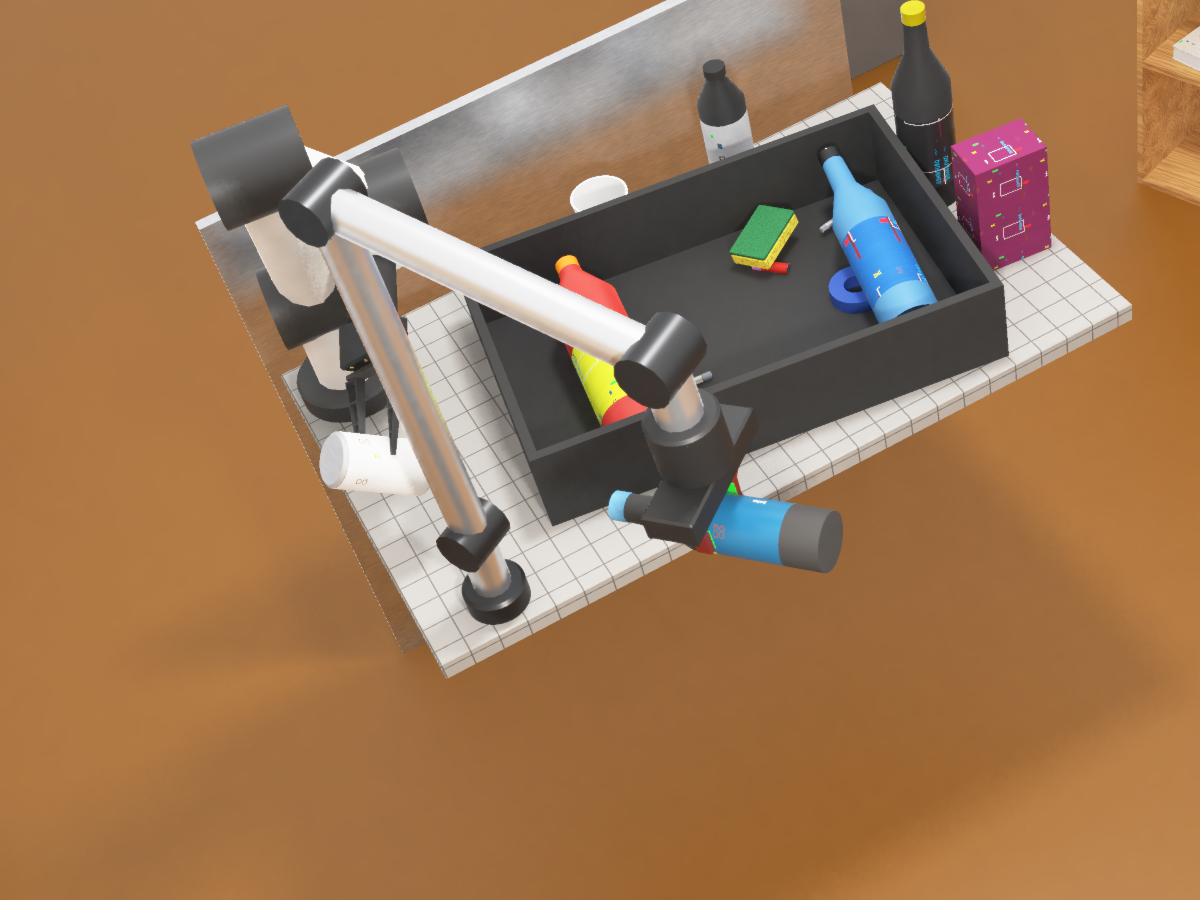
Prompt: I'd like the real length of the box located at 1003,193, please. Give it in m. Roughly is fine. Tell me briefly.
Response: Maybe 0.2 m.

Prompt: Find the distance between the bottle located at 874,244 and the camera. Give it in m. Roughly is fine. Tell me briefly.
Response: Around 2.4 m.

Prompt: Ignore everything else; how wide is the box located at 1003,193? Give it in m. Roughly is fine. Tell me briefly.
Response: Maybe 0.1 m.

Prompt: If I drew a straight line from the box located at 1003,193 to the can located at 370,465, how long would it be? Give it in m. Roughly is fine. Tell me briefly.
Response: Straight line: 0.9 m.

